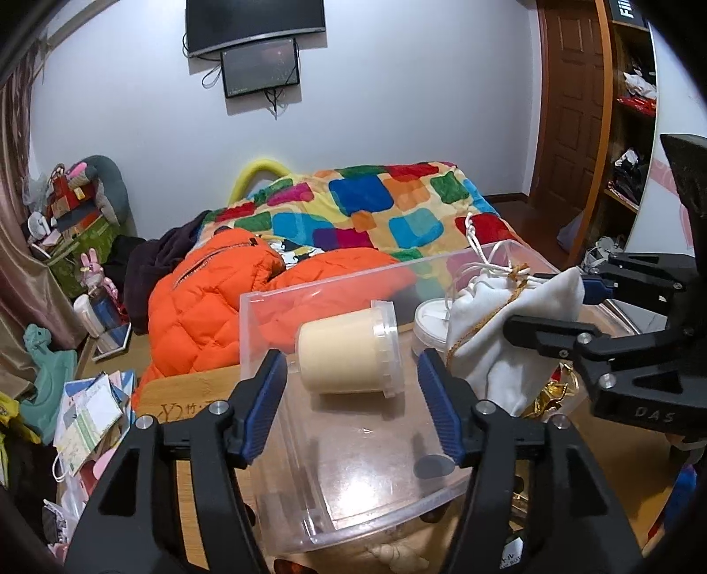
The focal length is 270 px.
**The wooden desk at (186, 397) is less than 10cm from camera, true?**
No.

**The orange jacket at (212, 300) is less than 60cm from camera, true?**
Yes.

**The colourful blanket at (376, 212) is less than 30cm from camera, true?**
No.

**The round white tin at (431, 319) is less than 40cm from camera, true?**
Yes.

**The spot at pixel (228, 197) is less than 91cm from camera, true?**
No.

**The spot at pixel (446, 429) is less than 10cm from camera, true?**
Yes.

